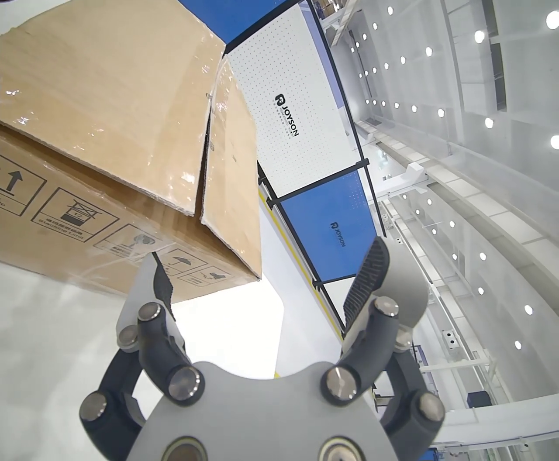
How far is the spot at <296, 216> from me, looking through this camera? Report lengths in feet. Just the number.
9.1
Given the spot at <301, 272> and the spot at <43, 313>, return the one closer to the camera.
spot at <43, 313>
I'm wondering how far the spot at <296, 216> is from the spot at <340, 114>. Report lengths in feet. Just the number.
4.2
What's the 3D distance the spot at <316, 148> to the spot at <43, 313>? Report lengths in feet. Just the number.
7.8
Estimate the distance from the camera to the spot at <122, 293>. Report lengths in feet. Just the number.
0.8
For the spot at <340, 114> and the spot at <66, 381>, whose distance to the camera is larger?
spot at <340, 114>
I want to know how far the spot at <316, 148> is from the camera. Report lengths in feet. Just the number.
7.4
